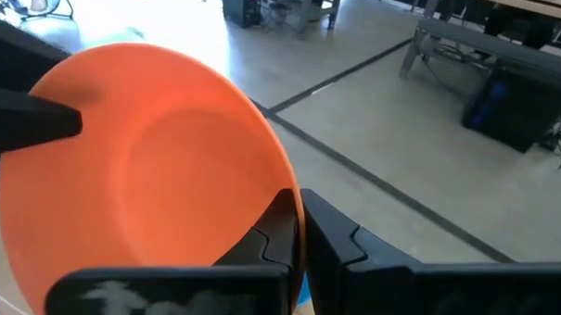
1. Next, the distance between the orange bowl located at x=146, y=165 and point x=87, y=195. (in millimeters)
30 mm
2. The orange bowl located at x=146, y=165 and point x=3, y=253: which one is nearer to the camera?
The orange bowl located at x=146, y=165
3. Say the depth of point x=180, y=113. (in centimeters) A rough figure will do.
14 cm
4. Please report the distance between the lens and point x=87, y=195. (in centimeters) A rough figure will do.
14 cm
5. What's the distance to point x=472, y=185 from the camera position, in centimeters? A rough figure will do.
186 cm
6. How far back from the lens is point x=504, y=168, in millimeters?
2011 mm
